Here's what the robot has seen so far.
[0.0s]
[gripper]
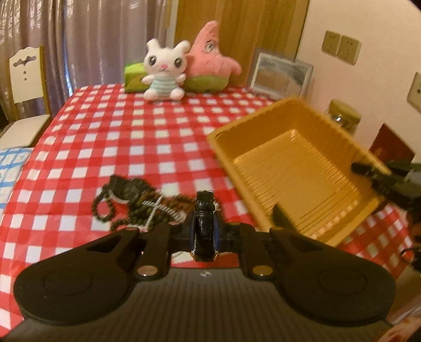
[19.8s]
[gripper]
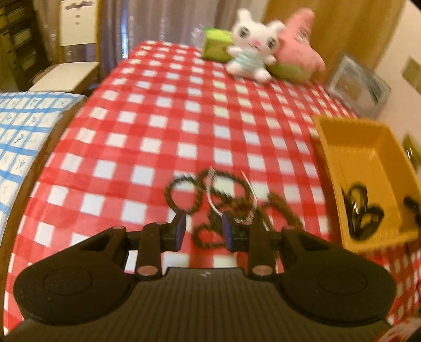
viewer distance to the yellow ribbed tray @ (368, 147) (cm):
33.1
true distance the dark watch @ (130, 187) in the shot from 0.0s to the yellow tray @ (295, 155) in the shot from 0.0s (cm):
29.5
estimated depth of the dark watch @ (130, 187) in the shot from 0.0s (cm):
25.6
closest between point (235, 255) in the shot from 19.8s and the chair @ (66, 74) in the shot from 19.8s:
point (235, 255) in the shot from 19.8s
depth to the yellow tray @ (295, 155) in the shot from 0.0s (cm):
34.8
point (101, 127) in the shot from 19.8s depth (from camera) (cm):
27.5
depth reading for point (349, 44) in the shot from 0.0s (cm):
39.6
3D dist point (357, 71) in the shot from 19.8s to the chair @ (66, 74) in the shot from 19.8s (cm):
148.2
